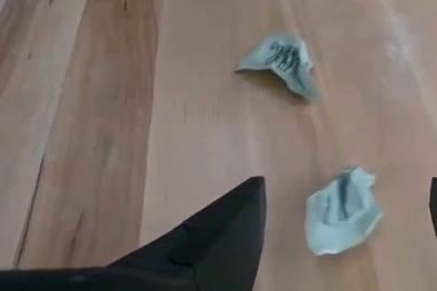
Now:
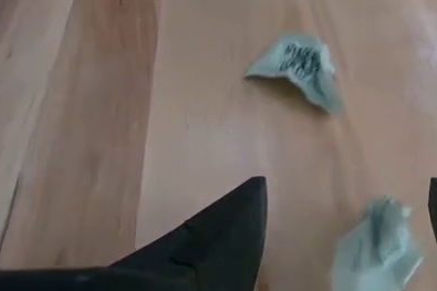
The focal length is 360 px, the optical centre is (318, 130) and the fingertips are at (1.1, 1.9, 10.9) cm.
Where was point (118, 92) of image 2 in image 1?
[126, 87]
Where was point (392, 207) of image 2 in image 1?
[357, 172]
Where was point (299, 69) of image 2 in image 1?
[281, 63]
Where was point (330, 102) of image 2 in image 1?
[308, 91]
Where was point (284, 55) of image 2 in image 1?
[269, 52]
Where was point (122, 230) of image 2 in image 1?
[131, 204]
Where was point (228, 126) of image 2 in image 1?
[222, 113]
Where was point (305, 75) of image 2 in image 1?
[287, 68]
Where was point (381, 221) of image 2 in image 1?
[347, 182]
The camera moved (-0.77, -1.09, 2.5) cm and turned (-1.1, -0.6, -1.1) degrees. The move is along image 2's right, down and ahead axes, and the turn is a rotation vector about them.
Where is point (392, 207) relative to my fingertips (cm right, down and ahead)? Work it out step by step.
In image 1: (357, 172)
Lens distortion: small
With the camera's turn undone = (357, 172) rotated by (1.1, 0.6, 1.1) degrees = (360, 166)
Parallax in y = 166 - 207 = -41 px
Pixels from centre = 166 - 130 = 36 px
Depth = (focal length · move down - pixels from centre · move ahead) / parallax = (360 · (-1.09) - 36 · 2.5) / (-41) = (-392.4 - 90) / (-41) = -482.4 / (-41) = 11.8 cm
Right of the camera = (x - centre x) · depth / focal length = (392 - 318) · 11.8 / 360 = 2.4 cm
Down from the camera = (y - centre y) · depth / focal length = (207 - 130) · 11.8 / 360 = 2.5 cm
Offset = (right, down, depth) - fingertips = (2.4, 2.5, 11.8) - (1.1, 1.9, 10.9) = (1.3, 0.6, 0.9) cm
Is that point where the fingertips would close? maybe
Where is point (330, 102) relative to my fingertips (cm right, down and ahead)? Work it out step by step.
In image 1: (308, 91)
Lens distortion: small
With the camera's turn undone = (308, 91) rotated by (1.1, 0.6, 1.1) degrees = (313, 84)
Parallax in y = 84 - 102 = -18 px
Pixels from centre = 84 - 130 = -46 px
Depth = (focal length · move down - pixels from centre · move ahead) / parallax = (360 · (-1.09) - (-46) · 2.5) / (-18) = (-392.4 - (-115)) / (-18) = -277.4 / (-18) = 15.4 cm
Right of the camera = (x - centre x) · depth / focal length = (330 - 318) · 15.4 / 360 = 0.5 cm
Down from the camera = (y - centre y) · depth / focal length = (102 - 130) · 15.4 / 360 = -1.2 cm
Offset = (right, down, depth) - fingertips = (0.5, -1.2, 15.4) - (1.1, 1.9, 10.9) = (-0.6, -3.1, 4.5) cm
Is that point where the fingertips would close? no
